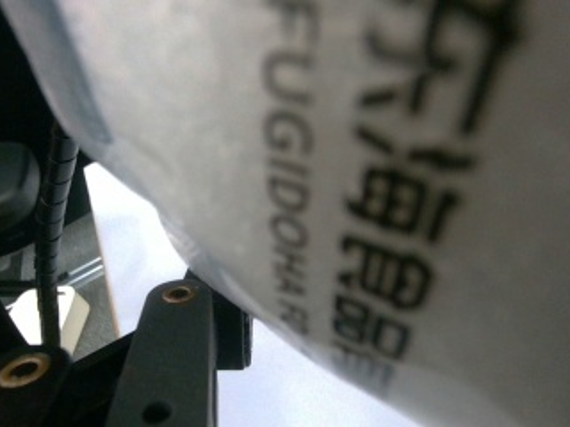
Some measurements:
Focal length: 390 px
Query: How far is pixel [269, 356] from where the picture was taken, in centimeters? A rough figure will do.
Result: 21
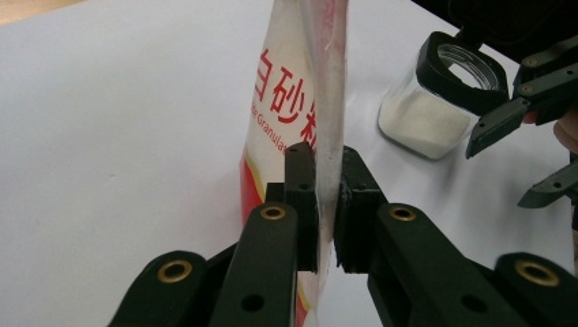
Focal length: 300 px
Query: How far is pixel [396, 134] from where the picture was taken, in centimeters? A rough figure will do.
Result: 27
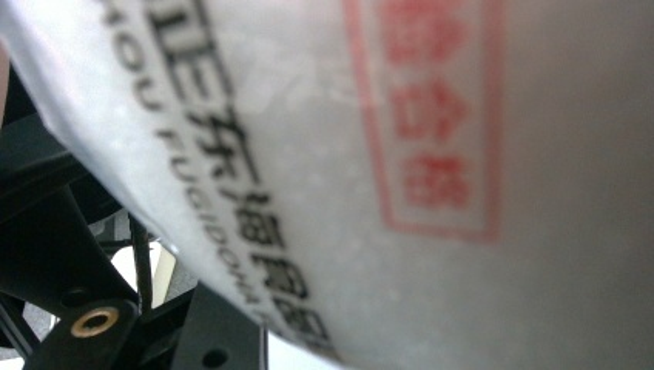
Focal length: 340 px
Query: How far is pixel [43, 176] from where the picture was taken, in centimeters? A rough figure will do.
Result: 20
